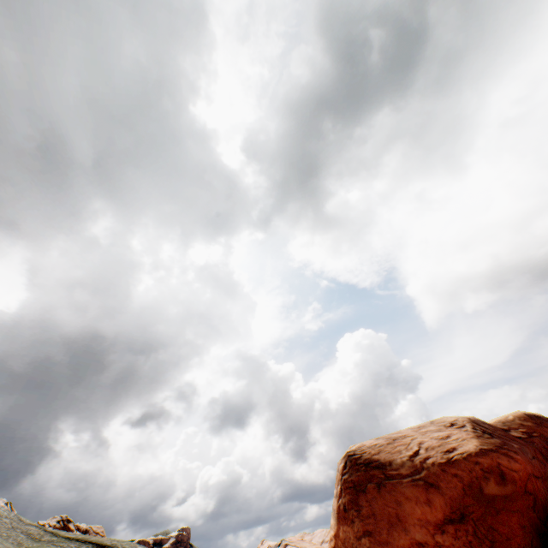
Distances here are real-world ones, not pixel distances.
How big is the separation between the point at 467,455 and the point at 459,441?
55.9 inches

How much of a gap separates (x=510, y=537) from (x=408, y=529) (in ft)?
14.7

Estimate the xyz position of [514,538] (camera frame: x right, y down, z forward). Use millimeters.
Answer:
(10745, 11817, 12258)

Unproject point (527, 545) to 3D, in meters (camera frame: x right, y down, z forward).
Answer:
(11.42, 12.22, 12.32)

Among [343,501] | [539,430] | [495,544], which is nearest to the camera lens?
[495,544]

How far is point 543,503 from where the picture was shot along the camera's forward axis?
543 inches

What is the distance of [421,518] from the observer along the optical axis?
12617mm

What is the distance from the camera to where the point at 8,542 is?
114 feet

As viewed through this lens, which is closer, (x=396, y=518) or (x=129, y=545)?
(x=396, y=518)

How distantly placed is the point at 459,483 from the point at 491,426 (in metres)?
8.71

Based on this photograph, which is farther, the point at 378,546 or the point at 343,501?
the point at 343,501

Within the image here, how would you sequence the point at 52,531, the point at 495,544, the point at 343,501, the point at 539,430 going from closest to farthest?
the point at 495,544 < the point at 343,501 < the point at 539,430 < the point at 52,531

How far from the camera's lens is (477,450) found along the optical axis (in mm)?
14133

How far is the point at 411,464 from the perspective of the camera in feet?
48.0

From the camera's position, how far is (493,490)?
13.0 m

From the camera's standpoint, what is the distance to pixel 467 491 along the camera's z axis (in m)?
13.0

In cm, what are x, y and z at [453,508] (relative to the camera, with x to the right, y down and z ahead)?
(836, 1092, 1277)

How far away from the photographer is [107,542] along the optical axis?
44500 millimetres

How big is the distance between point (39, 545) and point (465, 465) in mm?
55966

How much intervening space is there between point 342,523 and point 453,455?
7.12m

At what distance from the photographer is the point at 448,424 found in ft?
59.6

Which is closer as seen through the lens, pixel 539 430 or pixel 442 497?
pixel 442 497

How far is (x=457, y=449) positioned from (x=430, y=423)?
557 centimetres
